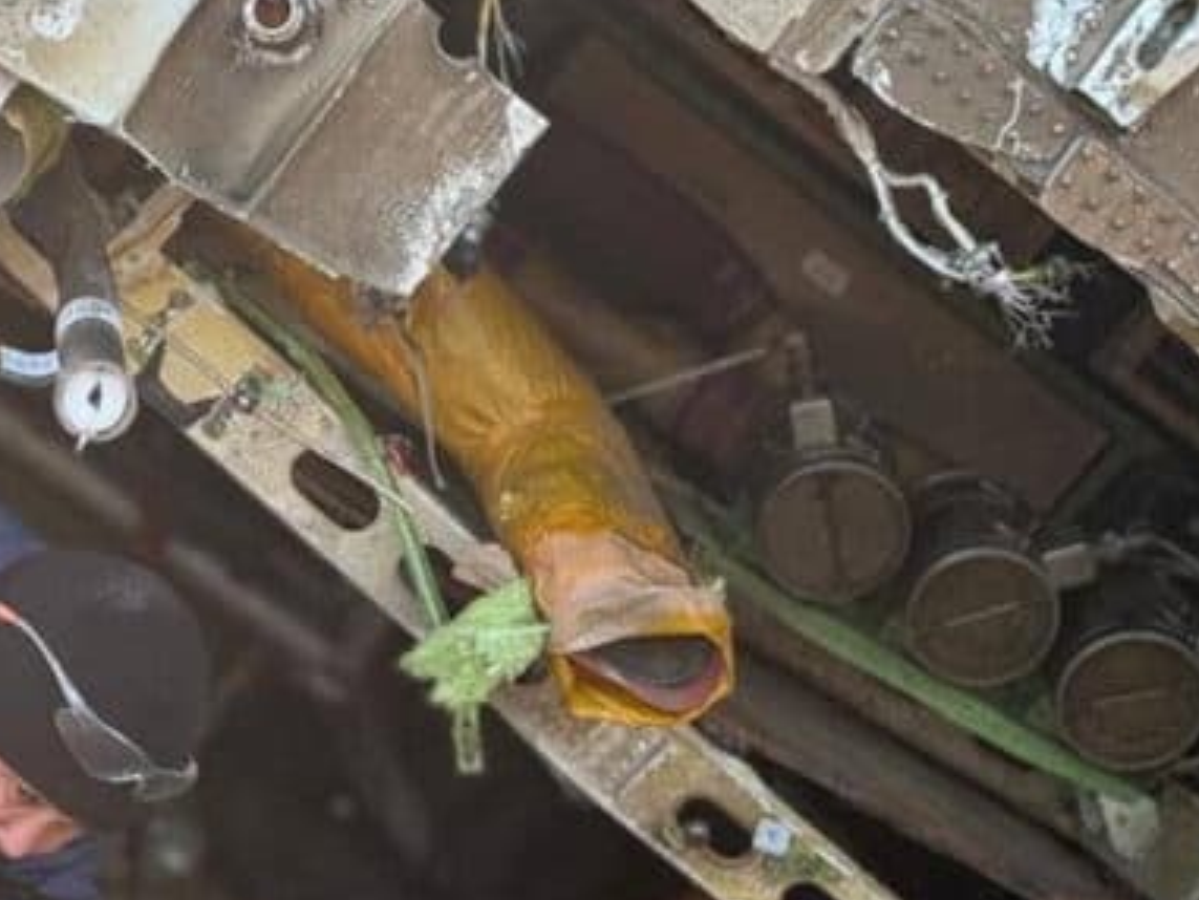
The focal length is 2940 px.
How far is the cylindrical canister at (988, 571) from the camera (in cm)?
472.7
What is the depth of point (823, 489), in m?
4.777
